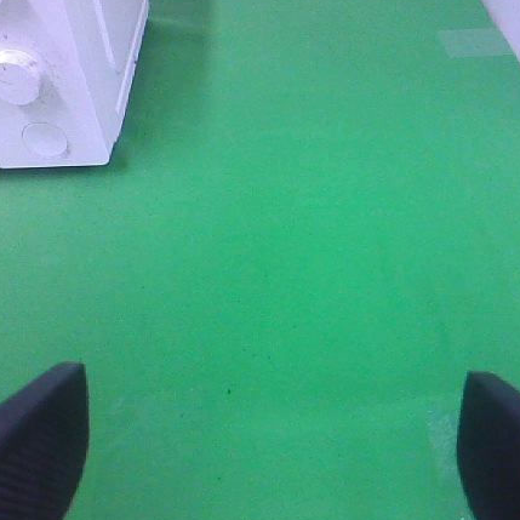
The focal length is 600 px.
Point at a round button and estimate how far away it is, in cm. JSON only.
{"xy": [45, 138], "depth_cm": 49.4}
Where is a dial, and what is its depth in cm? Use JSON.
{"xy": [17, 75], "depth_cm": 43.3}
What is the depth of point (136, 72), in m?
0.640
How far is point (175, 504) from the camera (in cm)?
35.5
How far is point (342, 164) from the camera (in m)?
0.546
